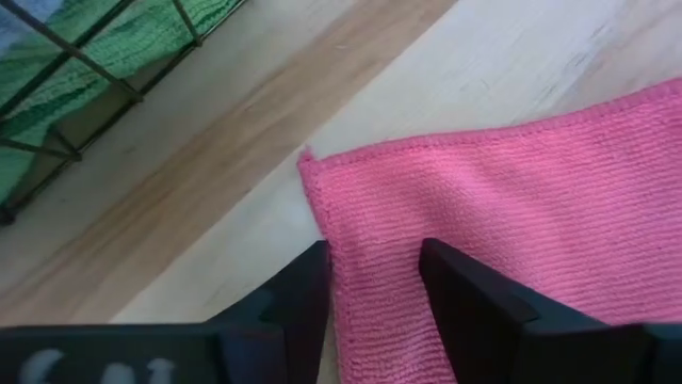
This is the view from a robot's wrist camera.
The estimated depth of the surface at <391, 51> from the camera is 11.3 cm.
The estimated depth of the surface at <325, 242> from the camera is 10.3 cm.
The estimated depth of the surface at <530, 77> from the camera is 11.0 cm.
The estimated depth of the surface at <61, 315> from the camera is 10.1 cm.
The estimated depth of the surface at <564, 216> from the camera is 10.2 cm.
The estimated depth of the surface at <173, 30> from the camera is 11.4 cm.
